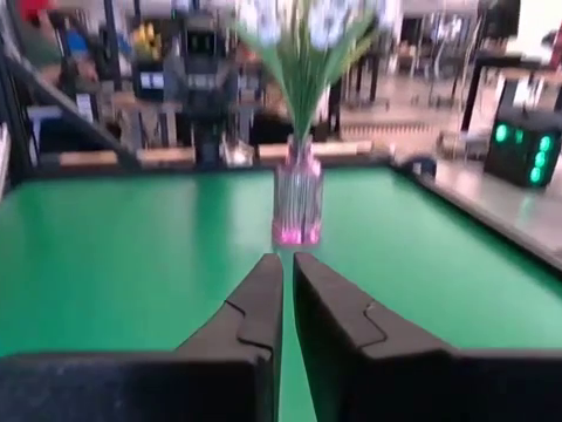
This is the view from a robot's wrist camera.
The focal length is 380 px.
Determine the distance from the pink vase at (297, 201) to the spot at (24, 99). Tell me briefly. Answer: Close to 57.9 centimetres.
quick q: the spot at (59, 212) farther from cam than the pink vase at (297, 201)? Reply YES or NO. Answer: YES.
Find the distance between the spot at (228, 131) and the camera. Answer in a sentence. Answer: It's roughly 75.4 centimetres from the lens.
